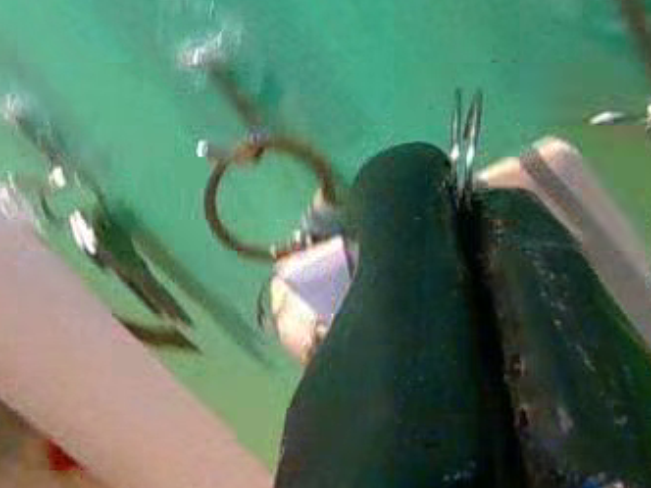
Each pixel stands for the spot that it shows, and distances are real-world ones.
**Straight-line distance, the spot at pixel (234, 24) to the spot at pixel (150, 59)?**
35 mm

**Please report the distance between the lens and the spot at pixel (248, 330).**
279 mm

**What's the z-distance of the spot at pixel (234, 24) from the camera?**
154 mm

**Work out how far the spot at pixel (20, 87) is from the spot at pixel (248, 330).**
107 mm

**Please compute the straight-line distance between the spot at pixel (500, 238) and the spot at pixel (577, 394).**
24 mm

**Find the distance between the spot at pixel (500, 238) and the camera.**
82 mm

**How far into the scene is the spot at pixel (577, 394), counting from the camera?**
61 mm

